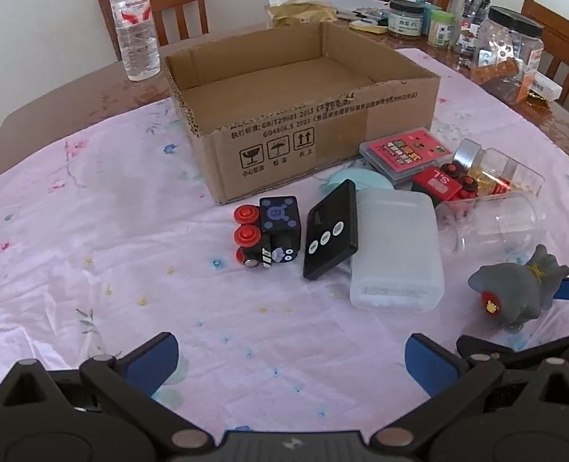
The camera is separated from the black toy train at (x=268, y=232) by 9.8 inches.
Seen from the camera, the grey toy animal at (x=516, y=288) lies at a depth of 7.6 inches.
Between the red toy train at (x=444, y=183) and the white plastic box at (x=397, y=253), the greater distance from the camera belongs to the red toy train.
Looking through the camera, the black remote at (x=332, y=230) is about 9.6 inches away.
The distance from the camera to the pink card case at (x=406, y=152) is 12.2 inches.
